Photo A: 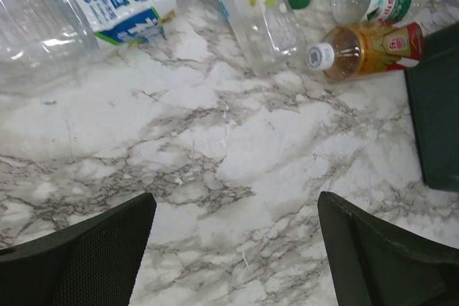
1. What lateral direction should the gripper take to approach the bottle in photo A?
right
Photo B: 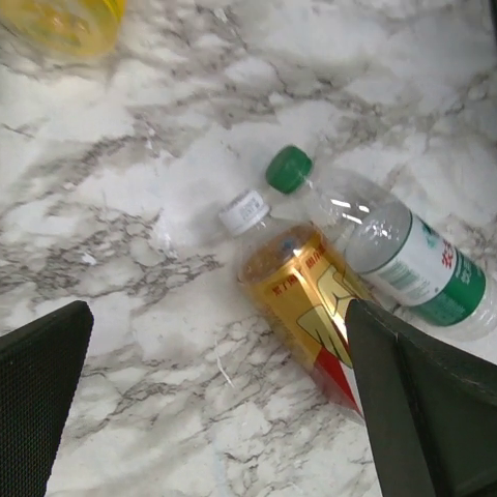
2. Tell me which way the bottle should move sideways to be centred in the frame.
left
